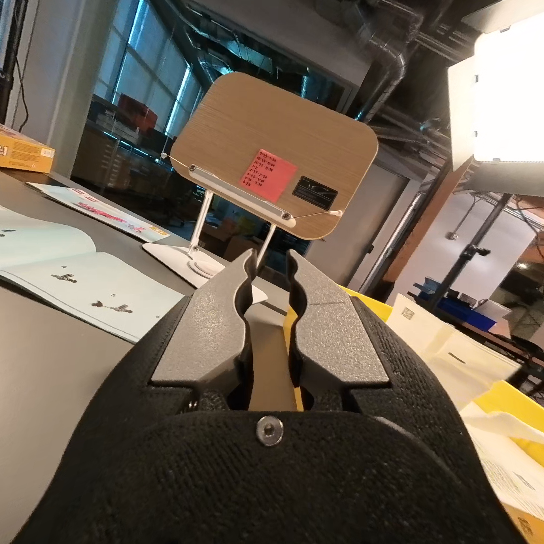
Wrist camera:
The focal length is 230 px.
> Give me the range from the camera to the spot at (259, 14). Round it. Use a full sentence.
In camera coordinates, the spot at (259, 14) has a depth of 231 centimetres.
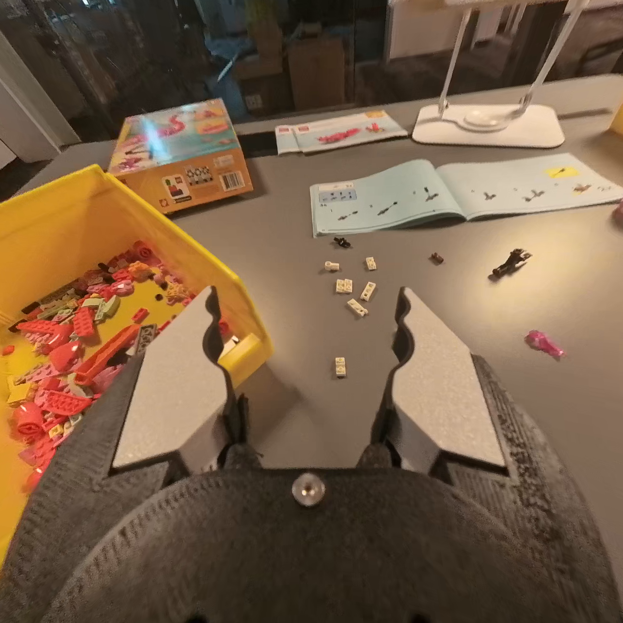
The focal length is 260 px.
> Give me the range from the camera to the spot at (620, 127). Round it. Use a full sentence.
In camera coordinates, the spot at (620, 127) has a depth of 40 centimetres.
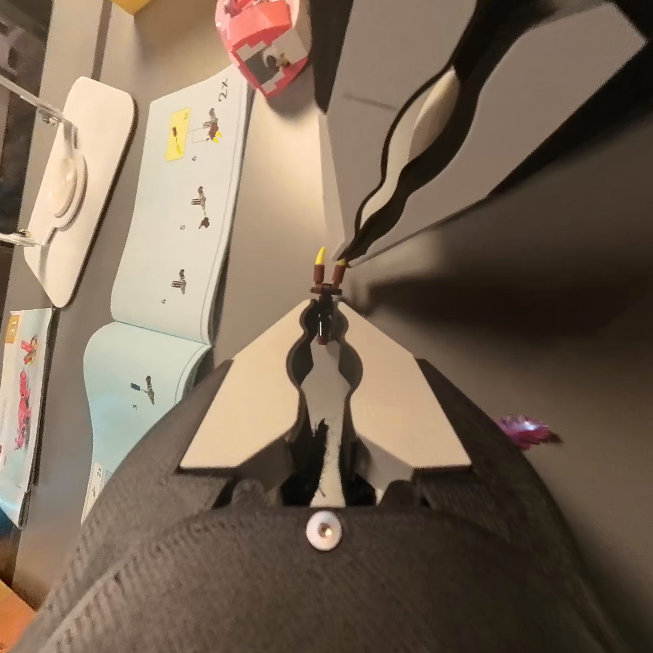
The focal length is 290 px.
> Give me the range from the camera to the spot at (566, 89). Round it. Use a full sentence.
In camera coordinates, the spot at (566, 89) has a depth of 7 centimetres.
